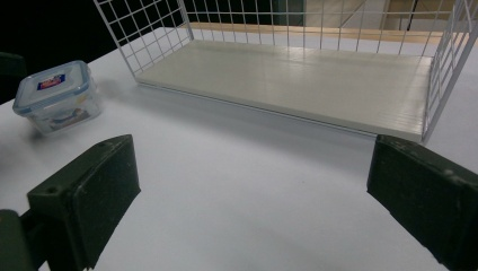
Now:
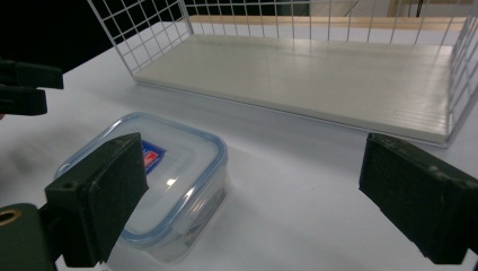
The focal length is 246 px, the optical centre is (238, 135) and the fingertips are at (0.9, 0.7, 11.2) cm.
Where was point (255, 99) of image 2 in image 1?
[251, 101]
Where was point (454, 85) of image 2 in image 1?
[431, 91]
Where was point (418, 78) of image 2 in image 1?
[400, 85]
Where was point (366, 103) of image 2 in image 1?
[353, 106]
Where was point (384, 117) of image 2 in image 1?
[369, 119]
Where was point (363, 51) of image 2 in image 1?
[352, 59]
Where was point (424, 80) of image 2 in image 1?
[405, 87]
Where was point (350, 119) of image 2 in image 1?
[337, 120]
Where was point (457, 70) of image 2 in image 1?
[433, 78]
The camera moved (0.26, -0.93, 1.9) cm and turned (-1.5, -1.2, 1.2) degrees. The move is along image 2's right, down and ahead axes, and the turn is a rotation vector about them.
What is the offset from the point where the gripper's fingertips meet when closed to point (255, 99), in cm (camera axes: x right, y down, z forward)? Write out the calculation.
Same point in image 1: (251, 101)
Lens distortion: small
With the camera's turn undone = (251, 101) rotated by (1.5, 1.2, -1.2) degrees = (255, 94)
Disparity in y = 94 − 99 = -5 px, too small to triangulate
Depth ≈ 27.5 cm
Right of the camera = (x − centre x) × depth / focal length = (255 − 238) × 27.5 / 246 = 1.9 cm
Down from the camera = (y − centre y) × depth / focal length = (99 − 135) × 27.5 / 246 = -4.0 cm
Offset = (right, down, depth) − fingertips = (1.9, -4.0, 27.5) − (0.9, 0.7, 11.2) = (1.0, -4.7, 16.3) cm
Between the fingers? no
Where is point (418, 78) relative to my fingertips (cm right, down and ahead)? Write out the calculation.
Same point in image 1: (400, 85)
Lens distortion: small
With the camera's turn undone = (400, 85) rotated by (1.5, 1.2, -1.2) degrees = (407, 74)
Disparity in x = 407 − 418 = -11 px
Pixels from centre = 407 − 238 = 169 px
Depth = (focal length × move right − pixels from centre × move ahead) / disparity = (246 × 0.26 − 169 × 1.9) / (-11) = (63.96 − 321.1) / (-11) = -257.14 / (-11) = 23.4 cm
Right of the camera ≈ 17.3 cm
Down from the camera ≈ -5.5 cm
Offset = (right, down, depth) − fingertips = (17.3, -5.5, 23.4) − (0.9, 0.7, 11.2) = (16.4, -6.2, 12.2) cm
Between the fingers? no
